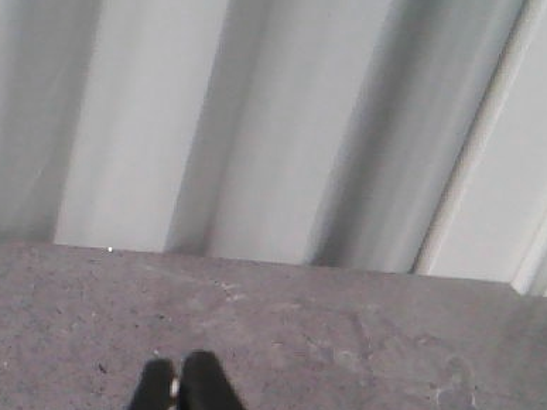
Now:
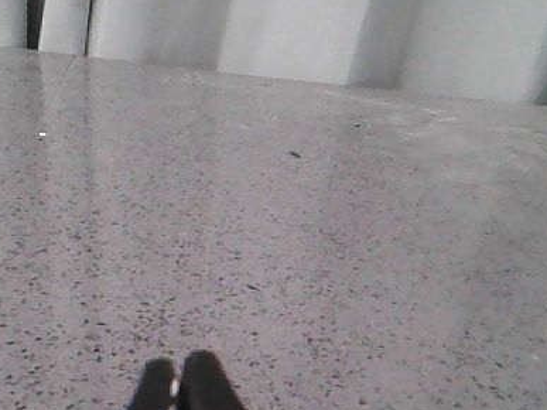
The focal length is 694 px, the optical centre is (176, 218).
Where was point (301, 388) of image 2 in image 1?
out of view
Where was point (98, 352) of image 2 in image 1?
out of view
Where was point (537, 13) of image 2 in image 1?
[312, 201]
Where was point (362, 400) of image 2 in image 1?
out of view
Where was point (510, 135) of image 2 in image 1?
[280, 316]
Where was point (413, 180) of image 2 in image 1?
hidden
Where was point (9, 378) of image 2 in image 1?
out of view
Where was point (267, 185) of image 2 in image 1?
out of view
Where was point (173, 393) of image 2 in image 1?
on the gripper
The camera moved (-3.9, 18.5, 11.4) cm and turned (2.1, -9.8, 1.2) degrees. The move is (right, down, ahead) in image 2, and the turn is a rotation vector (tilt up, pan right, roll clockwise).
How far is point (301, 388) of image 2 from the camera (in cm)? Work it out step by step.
Match in image 1: out of view, so can't triangulate
Depth by eye: about 24.7 cm
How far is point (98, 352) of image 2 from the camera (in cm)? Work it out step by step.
Match in image 1: out of view, so can't triangulate
Depth by eye: about 25.1 cm
